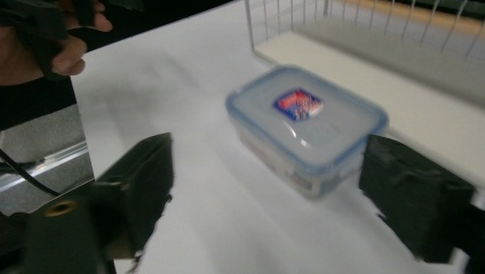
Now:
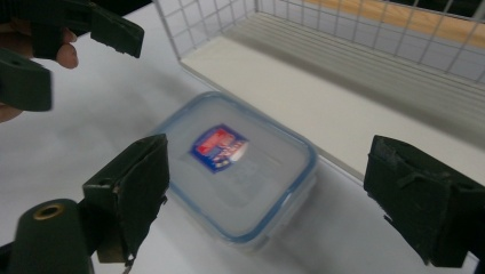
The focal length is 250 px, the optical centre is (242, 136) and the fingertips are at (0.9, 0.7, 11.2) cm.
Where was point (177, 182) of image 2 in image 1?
[263, 126]
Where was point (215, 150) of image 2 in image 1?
[295, 105]
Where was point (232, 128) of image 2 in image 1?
[309, 91]
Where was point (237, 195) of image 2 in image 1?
[314, 139]
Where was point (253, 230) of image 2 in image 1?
[328, 165]
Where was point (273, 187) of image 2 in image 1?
[346, 138]
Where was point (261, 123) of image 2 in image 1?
[335, 91]
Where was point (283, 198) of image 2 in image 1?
[355, 146]
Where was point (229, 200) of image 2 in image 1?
[307, 142]
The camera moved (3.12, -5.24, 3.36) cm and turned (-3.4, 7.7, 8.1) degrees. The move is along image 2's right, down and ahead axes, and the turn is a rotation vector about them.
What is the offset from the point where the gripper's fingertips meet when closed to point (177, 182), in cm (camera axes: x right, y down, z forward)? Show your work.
Match in image 1: (263, 126)
Lens distortion: small
With the camera's turn undone = (263, 126) rotated by (3.4, -7.7, -8.1) degrees = (227, 111)
Shift in y = 111 - 182 = -71 px
Pixels from centre = 111 - 136 = -25 px
Depth = (focal length * move down - pixels from centre * move ahead) / shift = (250 * (-5.24) - (-25) * 3.36) / (-71) = (-1310 - (-84)) / (-71) = -1226 / (-71) = 17.3 cm
Right of the camera = (x - centre x) * depth / focal length = (177 - 242) * 17.3 / 250 = -4.5 cm
Down from the camera = (y - centre y) * depth / focal length = (182 - 136) * 17.3 / 250 = 3.2 cm
Offset = (right, down, depth) - fingertips = (-4.5, 3.2, 17.3) - (0.9, 0.7, 11.2) = (-5.4, 2.5, 6.1) cm
Between the fingers? no
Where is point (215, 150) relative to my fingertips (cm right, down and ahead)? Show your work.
Match in image 1: (295, 105)
Lens distortion: small
With the camera's turn undone = (295, 105) rotated by (3.4, -7.7, -8.1) degrees = (255, 86)
Shift in y = 86 - 150 = -64 px
Pixels from centre = 86 - 136 = -50 px
Depth = (focal length * move down - pixels from centre * move ahead) / shift = (250 * (-5.24) - (-50) * 3.36) / (-64) = (-1310 - (-168)) / (-64) = -1142 / (-64) = 17.8 cm
Right of the camera = (x - centre x) * depth / focal length = (215 - 242) * 17.8 / 250 = -1.9 cm
Down from the camera = (y - centre y) * depth / focal length = (150 - 136) * 17.8 / 250 = 1.0 cm
Offset = (right, down, depth) - fingertips = (-1.9, 1.0, 17.8) - (0.9, 0.7, 11.2) = (-2.8, 0.3, 6.6) cm
Between the fingers? no
